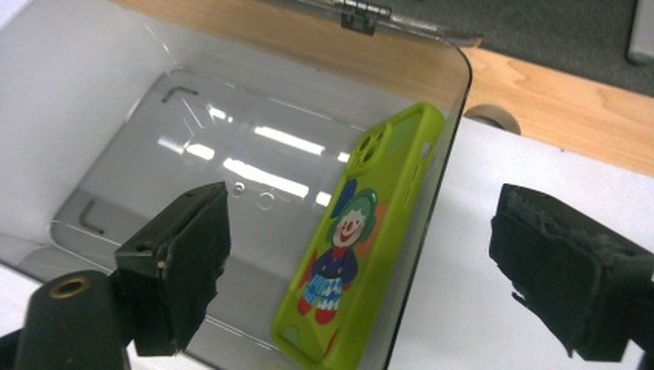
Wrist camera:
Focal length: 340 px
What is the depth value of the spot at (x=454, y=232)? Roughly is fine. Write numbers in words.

Twenty-three centimetres

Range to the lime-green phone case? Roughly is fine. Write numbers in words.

Seventeen centimetres

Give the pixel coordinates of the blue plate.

Not visible

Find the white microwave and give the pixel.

No white microwave visible

